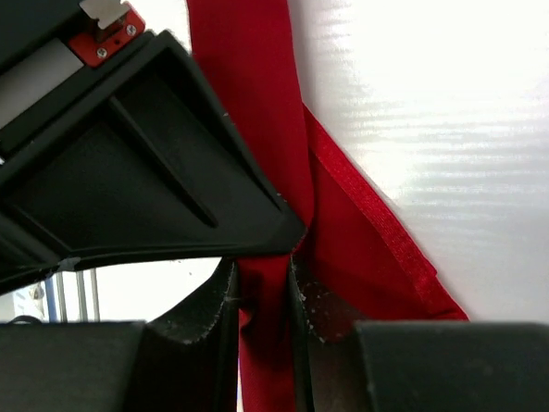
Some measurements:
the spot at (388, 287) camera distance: 13 cm
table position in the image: (420, 99)
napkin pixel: (243, 81)
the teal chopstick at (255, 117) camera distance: not in frame
